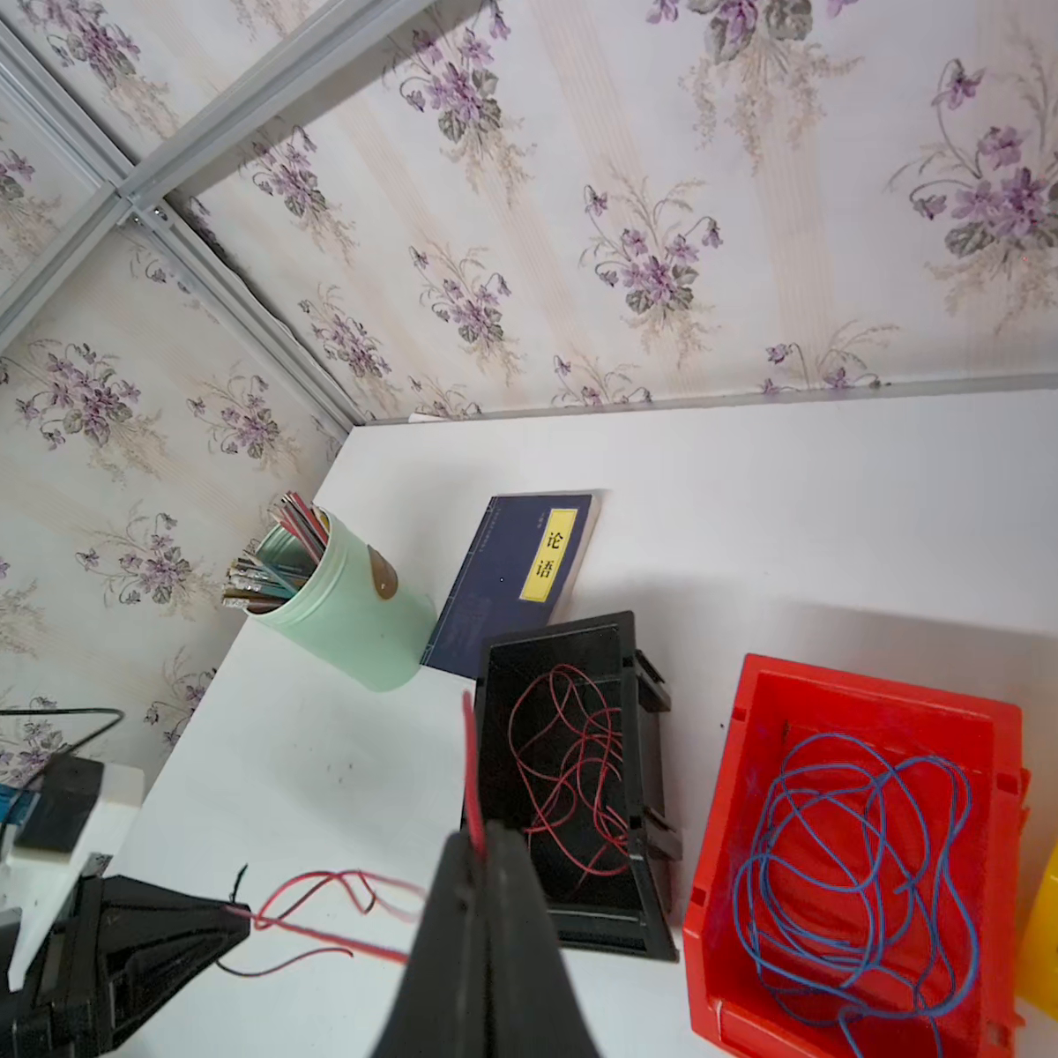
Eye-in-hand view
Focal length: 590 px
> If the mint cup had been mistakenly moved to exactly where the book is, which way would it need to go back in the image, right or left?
left
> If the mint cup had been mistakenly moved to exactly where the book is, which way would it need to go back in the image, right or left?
left
